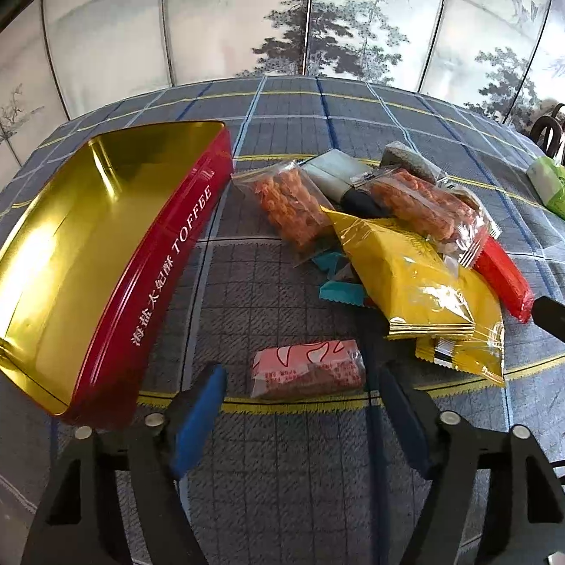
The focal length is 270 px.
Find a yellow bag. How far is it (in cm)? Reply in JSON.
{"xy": [400, 269], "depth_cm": 11.8}
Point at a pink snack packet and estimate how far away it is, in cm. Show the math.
Pixel: (323, 367)
Opposite edges: (251, 377), (362, 363)
Span in the image = √((362 - 251)² + (377 - 363)²) = 112 px
Physical span ≈ 4.8 cm
Depth = focal length × physical span / span in the image = 270 × 4.8 / 112 = 11.6 cm
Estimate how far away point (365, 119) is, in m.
0.302
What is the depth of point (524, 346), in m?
0.155
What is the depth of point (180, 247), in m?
0.156
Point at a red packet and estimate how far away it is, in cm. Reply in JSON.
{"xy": [494, 264], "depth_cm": 16.0}
